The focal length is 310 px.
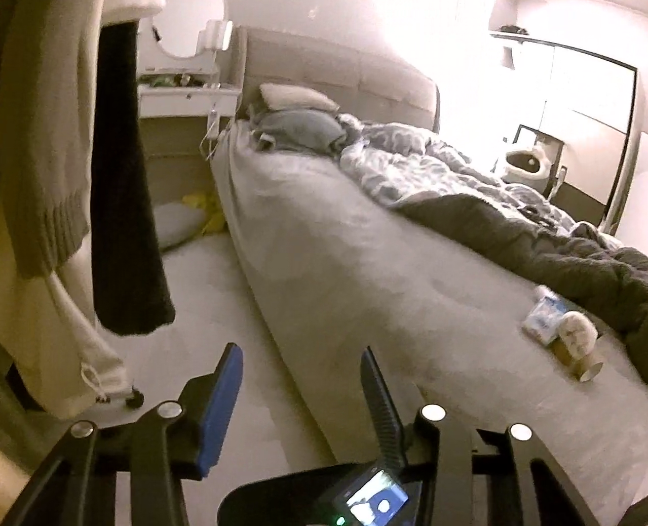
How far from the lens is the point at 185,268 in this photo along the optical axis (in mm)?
1106

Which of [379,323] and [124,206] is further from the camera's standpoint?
[379,323]

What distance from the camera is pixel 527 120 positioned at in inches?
77.39

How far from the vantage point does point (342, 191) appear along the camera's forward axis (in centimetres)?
79.2

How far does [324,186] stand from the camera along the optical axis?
31.74 inches

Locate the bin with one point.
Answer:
(252, 520)

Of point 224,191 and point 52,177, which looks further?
point 224,191

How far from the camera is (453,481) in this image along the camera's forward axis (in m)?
0.05

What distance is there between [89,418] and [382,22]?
2571 mm

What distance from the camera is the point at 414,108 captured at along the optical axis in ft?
6.40

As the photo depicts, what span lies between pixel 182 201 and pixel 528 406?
5.359 ft

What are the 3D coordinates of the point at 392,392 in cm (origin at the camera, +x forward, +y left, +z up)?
(8.4, -2.1, -3.8)

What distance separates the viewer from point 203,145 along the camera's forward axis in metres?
1.39

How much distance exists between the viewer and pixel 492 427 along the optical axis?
0.27 m

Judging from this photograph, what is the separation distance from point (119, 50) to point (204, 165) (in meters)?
1.36

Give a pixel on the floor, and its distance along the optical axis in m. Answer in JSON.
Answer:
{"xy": [212, 292], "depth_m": 1.016}

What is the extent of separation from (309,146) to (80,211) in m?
1.07

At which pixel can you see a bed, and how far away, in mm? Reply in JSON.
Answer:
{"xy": [353, 267], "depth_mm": 531}

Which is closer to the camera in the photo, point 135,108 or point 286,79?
point 135,108

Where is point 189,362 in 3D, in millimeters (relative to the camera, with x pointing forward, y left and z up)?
(745, 357, -266)
